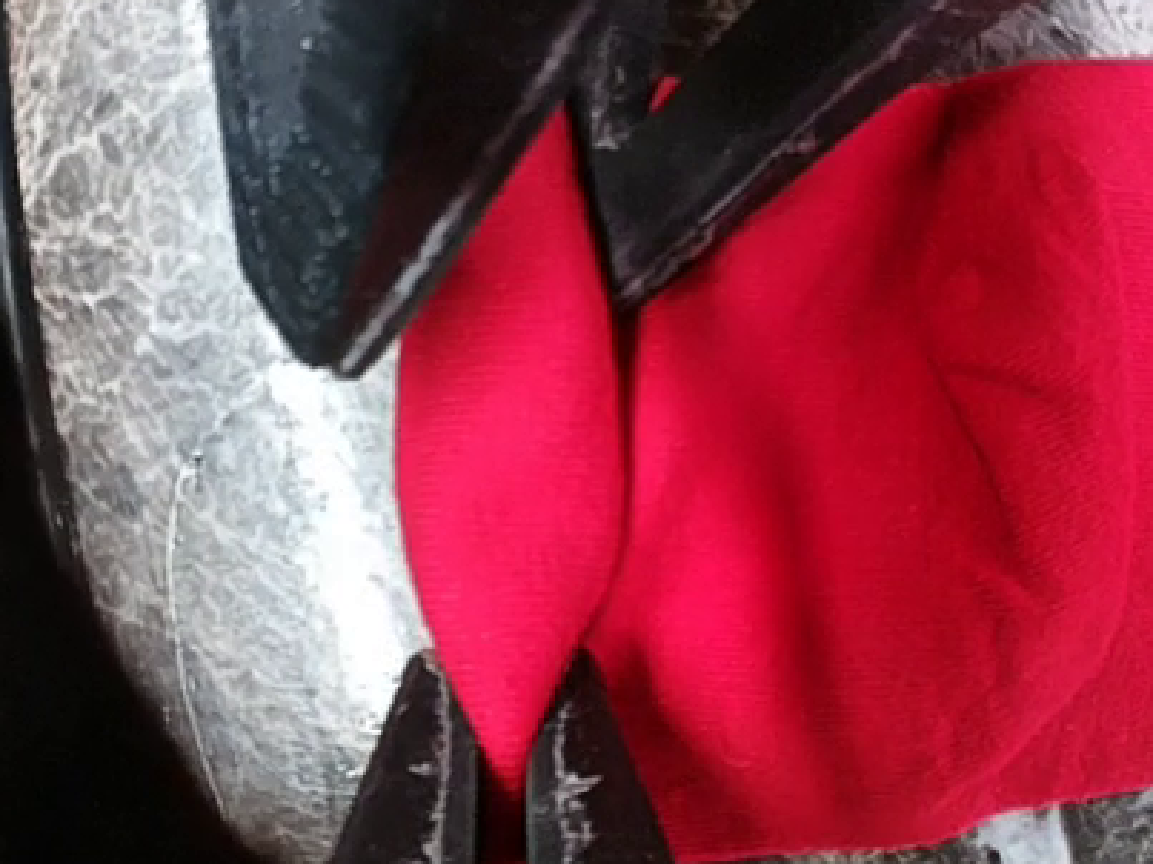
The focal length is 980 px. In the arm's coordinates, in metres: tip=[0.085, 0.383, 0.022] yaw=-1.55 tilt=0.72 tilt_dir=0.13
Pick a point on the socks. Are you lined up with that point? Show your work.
Socks: at (977, 439)
Where the gripper would land, going straight down: (513, 668)
Gap right in the picture ~ 0.043 m
Gap up in the picture ~ 0.022 m
Picture right, in the arm's axes = (cos(yaw), sin(yaw)) = (cos(-1.55), sin(-1.55)) = (0.021, -1.000)
Picture up, in the arm's axes = (-sin(yaw), cos(yaw)) = (1.000, 0.021)
Move = gap right * picture right + gap up * picture up = 0.043 * (0.021, -1.000) + 0.022 * (1.000, 0.021) = (0.023, -0.043) m
New position = tip + move = (0.085, 0.383) + (0.023, -0.043) = (0.108, 0.340) m
Distance to move = sqrt(0.023**2 + (-0.043)**2) = 0.049 m
Lined up (within 0.02 m)? 0.049 >= 0.02, so no
